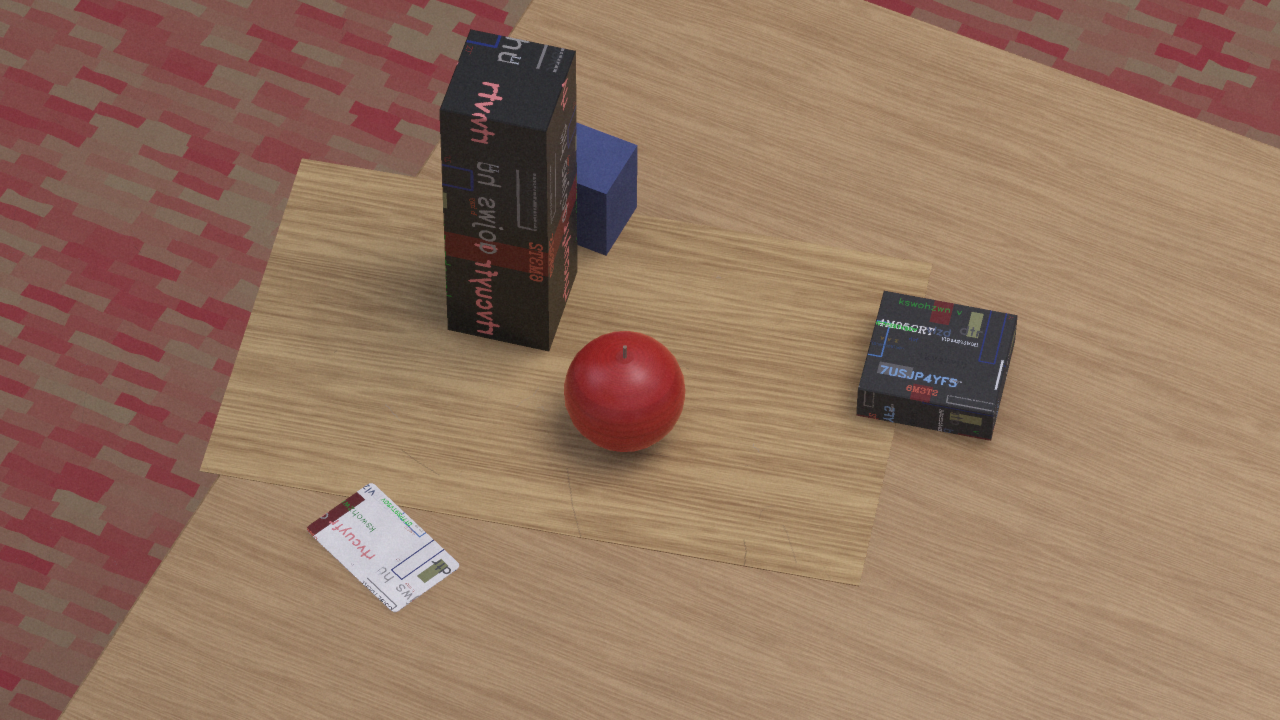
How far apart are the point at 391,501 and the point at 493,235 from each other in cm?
17.7

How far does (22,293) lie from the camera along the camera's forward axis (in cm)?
450.6

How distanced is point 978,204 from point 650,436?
30.5 cm

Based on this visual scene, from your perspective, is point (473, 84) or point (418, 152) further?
point (418, 152)

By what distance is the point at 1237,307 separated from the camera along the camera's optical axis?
11.018 feet

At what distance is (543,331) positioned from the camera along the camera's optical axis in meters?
3.316

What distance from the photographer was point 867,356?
3.295 metres

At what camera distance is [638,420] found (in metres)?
3.237

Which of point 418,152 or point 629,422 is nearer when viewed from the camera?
point 629,422

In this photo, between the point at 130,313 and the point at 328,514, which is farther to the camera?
the point at 130,313

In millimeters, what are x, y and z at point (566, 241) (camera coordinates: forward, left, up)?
(3309, 46, 75)

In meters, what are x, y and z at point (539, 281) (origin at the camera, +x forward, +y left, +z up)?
(3.277, 0.063, 0.049)

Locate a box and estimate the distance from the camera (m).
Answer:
(509, 189), 3.214 m

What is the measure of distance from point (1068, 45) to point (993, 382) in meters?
1.444

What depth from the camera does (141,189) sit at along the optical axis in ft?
15.021

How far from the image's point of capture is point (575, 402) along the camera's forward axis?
324.8cm

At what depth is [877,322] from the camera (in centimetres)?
331.2

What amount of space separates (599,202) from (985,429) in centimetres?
28.8
